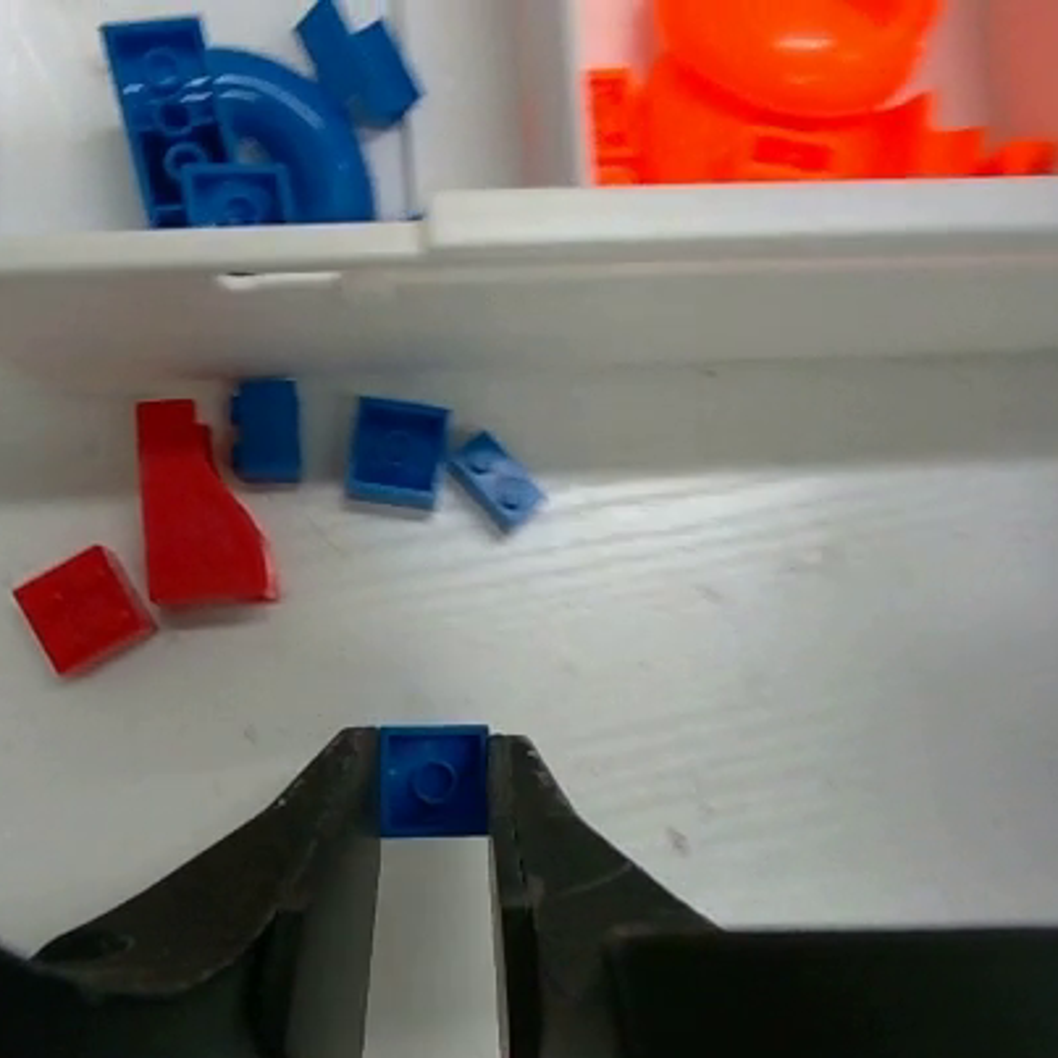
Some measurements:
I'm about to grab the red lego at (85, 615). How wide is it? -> 1.7cm.
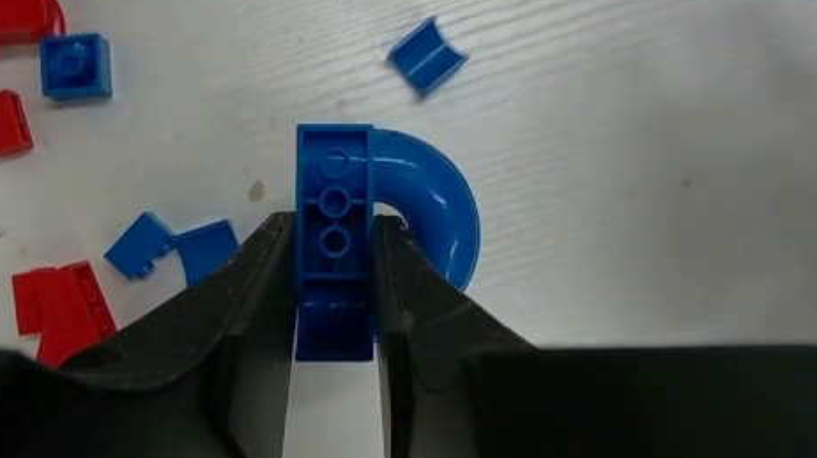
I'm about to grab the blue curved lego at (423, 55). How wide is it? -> 1.5cm.
